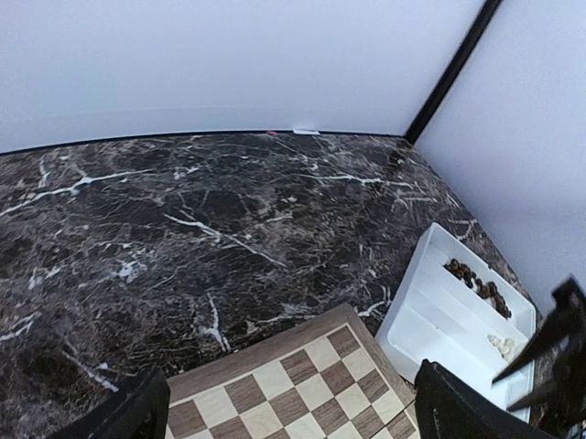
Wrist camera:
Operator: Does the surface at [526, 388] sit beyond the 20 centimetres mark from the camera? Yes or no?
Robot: Yes
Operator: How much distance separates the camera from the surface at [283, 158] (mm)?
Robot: 546 millimetres
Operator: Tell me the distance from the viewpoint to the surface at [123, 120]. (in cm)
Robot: 45.9 centimetres
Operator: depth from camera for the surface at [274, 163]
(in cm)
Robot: 52.8 centimetres
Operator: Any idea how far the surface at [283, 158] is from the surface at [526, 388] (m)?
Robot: 0.558 metres
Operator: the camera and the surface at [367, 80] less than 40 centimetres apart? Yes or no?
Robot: No
